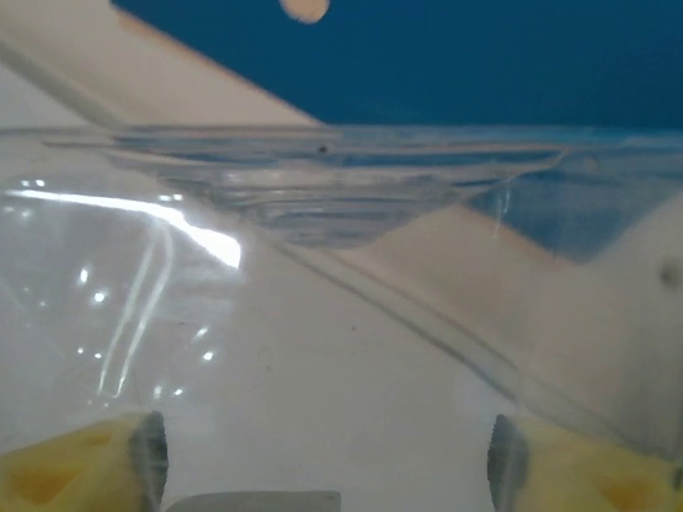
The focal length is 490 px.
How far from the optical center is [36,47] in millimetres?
512

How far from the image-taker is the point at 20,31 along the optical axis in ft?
1.669

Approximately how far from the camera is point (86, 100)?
1.669 feet

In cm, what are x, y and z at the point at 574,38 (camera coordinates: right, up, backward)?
(10.4, 9.7, -22.2)

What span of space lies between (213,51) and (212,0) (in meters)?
0.040

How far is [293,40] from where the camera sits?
1.024 feet

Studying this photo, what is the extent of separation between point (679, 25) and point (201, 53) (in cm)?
30.4

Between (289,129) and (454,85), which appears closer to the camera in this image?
(454,85)

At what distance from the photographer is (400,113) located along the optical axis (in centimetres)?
30.4

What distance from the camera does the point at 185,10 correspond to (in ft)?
1.140

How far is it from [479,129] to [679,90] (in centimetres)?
9.6

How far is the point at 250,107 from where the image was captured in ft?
1.252

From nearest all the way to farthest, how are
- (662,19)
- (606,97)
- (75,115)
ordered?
1. (662,19)
2. (606,97)
3. (75,115)

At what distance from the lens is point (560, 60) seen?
0.231 meters

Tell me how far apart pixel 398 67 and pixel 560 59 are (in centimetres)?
8.9

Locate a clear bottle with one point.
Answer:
(325, 278)

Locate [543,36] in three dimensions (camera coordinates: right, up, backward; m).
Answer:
(0.093, 0.101, -0.228)

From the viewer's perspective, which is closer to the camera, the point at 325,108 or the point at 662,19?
the point at 662,19
